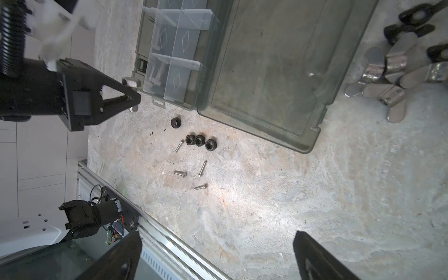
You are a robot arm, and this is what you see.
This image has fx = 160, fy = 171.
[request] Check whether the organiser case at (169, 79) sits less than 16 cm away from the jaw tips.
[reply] no
